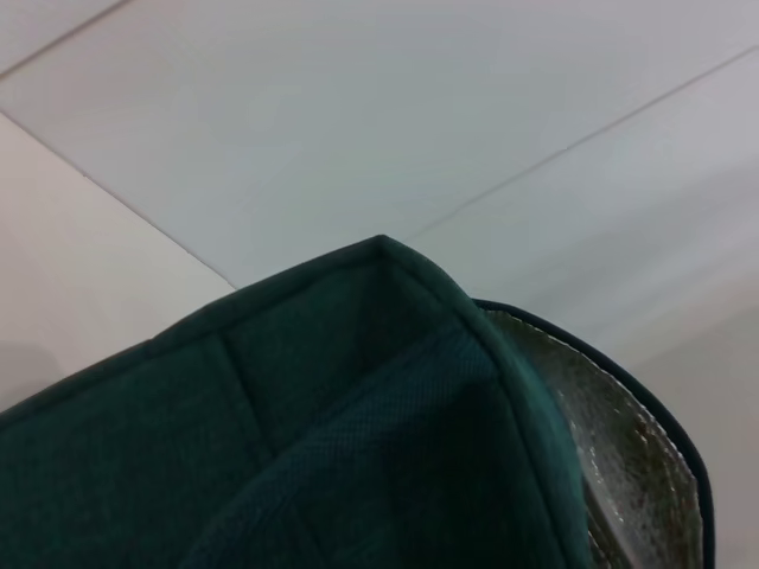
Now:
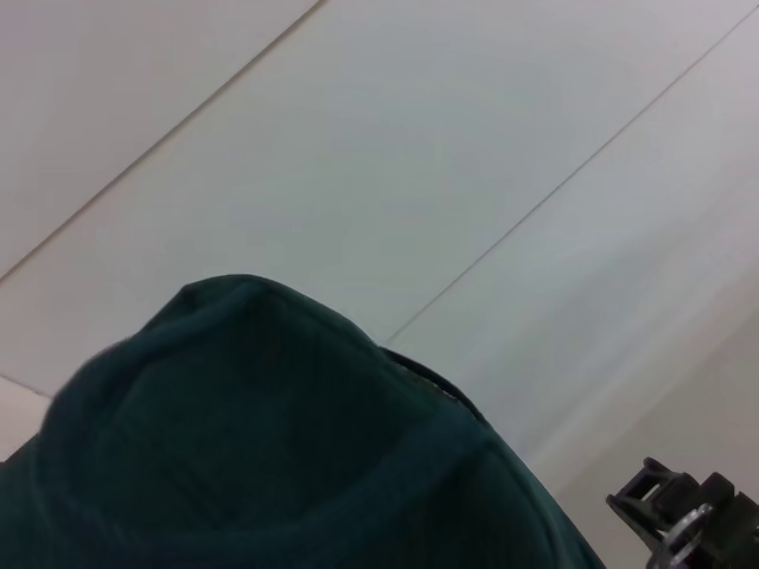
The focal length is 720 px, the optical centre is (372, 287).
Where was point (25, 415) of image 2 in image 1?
[60, 189]
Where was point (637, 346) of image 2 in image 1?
[694, 275]
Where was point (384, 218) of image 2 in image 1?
[485, 66]
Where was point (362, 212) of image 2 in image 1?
[463, 53]
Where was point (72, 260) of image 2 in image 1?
[136, 26]
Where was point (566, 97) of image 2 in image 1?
out of view
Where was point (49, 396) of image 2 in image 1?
[88, 177]
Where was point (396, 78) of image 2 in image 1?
out of view
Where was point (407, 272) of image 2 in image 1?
[490, 135]
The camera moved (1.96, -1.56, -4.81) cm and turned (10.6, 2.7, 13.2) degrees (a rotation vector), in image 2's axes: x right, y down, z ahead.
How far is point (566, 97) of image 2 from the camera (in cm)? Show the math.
Same point in image 1: out of view, so can't triangulate
Depth by eye ≈ 63.7 cm
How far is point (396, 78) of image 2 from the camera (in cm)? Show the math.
Same point in image 1: out of view, so can't triangulate
Depth by eye ≈ 50.6 cm
